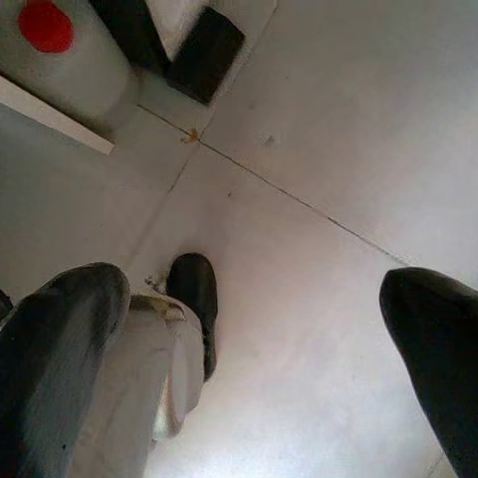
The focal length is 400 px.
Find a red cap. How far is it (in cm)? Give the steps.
Pixel: (47, 25)
Edge pixels: (19, 26), (73, 26)
Span in pixels = 73 - 19 = 54 px
True span ~ 4.8 cm
Depth = focal length * true span / span in pixels = 400 * 4.8 / 54 = 35.6 cm
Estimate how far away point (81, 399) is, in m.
0.08
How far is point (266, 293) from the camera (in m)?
0.62
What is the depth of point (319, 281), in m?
0.62
